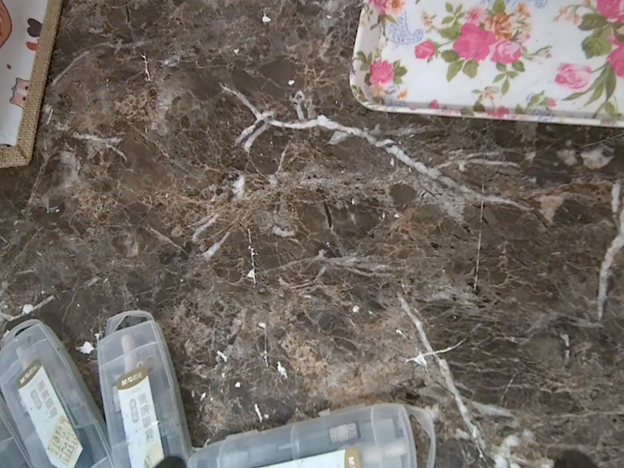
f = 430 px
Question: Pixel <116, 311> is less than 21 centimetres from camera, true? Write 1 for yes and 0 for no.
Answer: 0

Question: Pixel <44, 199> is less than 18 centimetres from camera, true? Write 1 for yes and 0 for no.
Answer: 0

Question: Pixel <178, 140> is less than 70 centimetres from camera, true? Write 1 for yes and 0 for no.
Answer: 1

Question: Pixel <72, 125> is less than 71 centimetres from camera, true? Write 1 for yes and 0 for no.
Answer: 1

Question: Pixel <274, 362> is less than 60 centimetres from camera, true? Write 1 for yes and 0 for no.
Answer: 1

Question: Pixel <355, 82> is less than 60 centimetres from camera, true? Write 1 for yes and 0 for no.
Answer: 1

